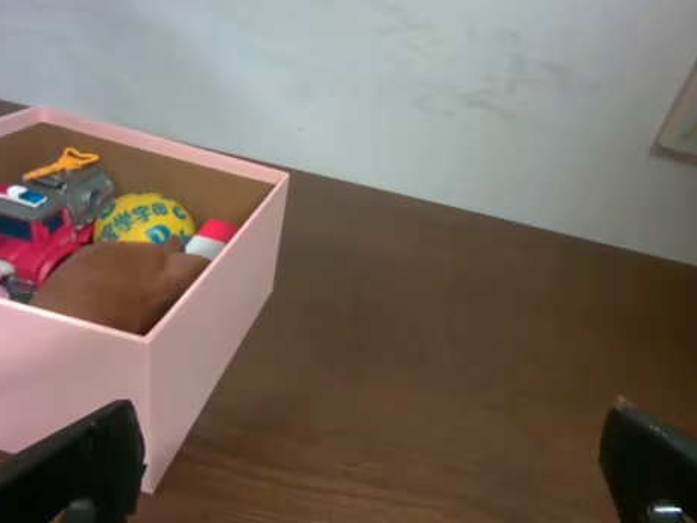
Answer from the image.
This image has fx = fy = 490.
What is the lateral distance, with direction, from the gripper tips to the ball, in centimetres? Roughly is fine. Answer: 16 cm to the left or so.
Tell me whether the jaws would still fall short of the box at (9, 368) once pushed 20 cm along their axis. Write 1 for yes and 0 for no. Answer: 0
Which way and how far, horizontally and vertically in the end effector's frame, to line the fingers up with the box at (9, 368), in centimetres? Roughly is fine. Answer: It's 16 cm to the left and 6 cm down in the gripper's frame.
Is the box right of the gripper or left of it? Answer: Left!
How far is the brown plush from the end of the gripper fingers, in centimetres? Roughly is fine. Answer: 21 cm in a straight line.
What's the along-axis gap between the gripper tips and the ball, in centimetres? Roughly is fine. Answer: 23 cm forward.
